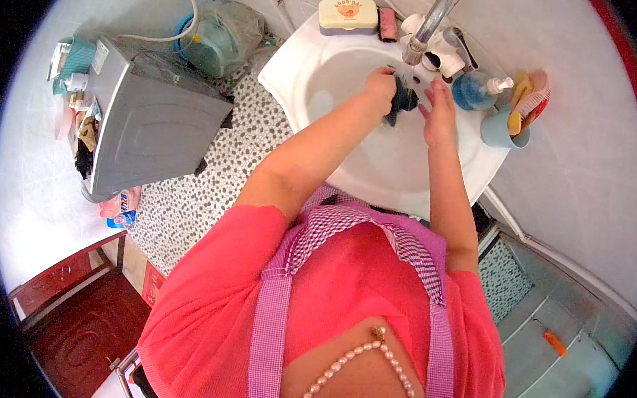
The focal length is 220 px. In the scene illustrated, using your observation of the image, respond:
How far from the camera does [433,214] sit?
14.06 inches

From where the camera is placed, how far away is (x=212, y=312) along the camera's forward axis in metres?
0.142

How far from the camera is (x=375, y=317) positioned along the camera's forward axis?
0.174 m

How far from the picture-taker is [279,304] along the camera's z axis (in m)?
0.161

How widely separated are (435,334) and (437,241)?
0.510 feet

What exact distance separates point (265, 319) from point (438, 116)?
391mm

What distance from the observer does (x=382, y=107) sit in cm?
33.0

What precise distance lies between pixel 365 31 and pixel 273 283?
0.537 m

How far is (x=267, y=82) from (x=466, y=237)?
52.5 centimetres

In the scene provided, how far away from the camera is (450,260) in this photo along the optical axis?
276mm

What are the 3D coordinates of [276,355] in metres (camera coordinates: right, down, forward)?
(-0.033, 0.115, 0.131)

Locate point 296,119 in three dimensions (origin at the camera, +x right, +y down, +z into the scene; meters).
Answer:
(-0.052, -0.181, 0.480)

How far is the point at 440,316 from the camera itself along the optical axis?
0.569 ft

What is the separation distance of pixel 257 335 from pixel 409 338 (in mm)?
135

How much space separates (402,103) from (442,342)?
0.490 metres

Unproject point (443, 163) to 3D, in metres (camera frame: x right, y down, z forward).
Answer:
(0.213, -0.061, 0.330)

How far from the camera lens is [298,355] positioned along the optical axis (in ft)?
0.461

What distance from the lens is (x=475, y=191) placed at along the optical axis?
0.454 metres
